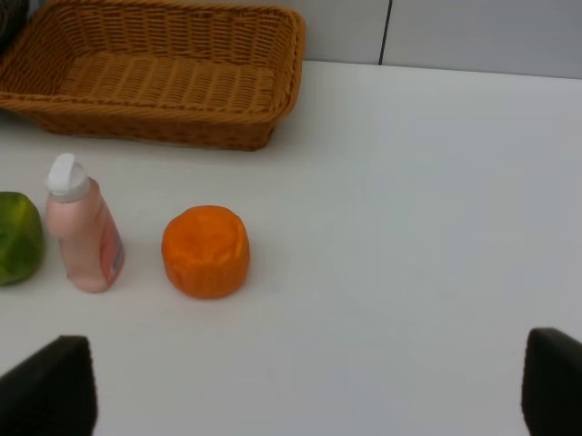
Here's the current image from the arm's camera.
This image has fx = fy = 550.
distant one of point (462, 290), point (326, 187): point (326, 187)
camera range to point (100, 337): 16.0 inches
point (44, 153) depth from viewpoint: 21.3 inches
point (139, 274) distance to camera: 17.5 inches
nearest pick (point (93, 255), point (379, 26)): point (93, 255)
point (379, 26) → point (326, 187) length: 8.6 inches
Euclidean point (139, 274)–point (100, 337): 2.4 inches
